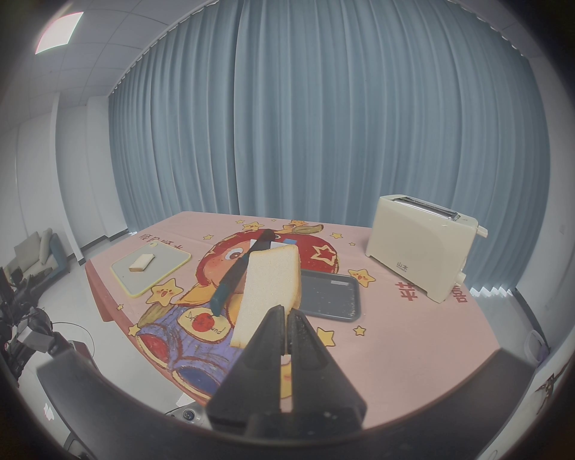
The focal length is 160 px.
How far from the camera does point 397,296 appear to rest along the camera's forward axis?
0.823 feet

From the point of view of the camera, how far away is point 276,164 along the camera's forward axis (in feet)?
3.52

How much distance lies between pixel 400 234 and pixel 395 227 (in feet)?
0.06

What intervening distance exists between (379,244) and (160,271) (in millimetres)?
545

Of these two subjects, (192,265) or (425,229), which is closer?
(425,229)

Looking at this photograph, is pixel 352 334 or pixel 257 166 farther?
pixel 257 166

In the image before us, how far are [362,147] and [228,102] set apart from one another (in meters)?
1.00

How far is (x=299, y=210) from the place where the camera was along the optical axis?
3.723 feet

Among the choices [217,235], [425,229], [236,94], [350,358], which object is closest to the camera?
[350,358]

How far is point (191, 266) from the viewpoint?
13.81 inches

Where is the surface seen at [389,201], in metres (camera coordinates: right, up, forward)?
(0.223, 0.062, 0.301)

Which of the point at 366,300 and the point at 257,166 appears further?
the point at 257,166

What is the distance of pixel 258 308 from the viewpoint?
93mm

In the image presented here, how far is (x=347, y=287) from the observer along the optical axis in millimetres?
284

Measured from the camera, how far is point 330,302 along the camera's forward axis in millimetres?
253

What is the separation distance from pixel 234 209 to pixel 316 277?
1116 mm

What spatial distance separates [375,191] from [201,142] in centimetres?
142.0

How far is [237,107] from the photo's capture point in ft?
2.96

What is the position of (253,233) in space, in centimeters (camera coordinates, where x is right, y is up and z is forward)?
(-11.6, -1.0, 52.2)

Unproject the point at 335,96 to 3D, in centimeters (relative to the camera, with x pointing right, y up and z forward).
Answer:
(29.6, 82.2, 75.1)

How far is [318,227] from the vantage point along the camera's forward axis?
0.56 meters

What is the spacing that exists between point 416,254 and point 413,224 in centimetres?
6.0

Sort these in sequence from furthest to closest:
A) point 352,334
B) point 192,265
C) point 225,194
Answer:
point 225,194
point 192,265
point 352,334
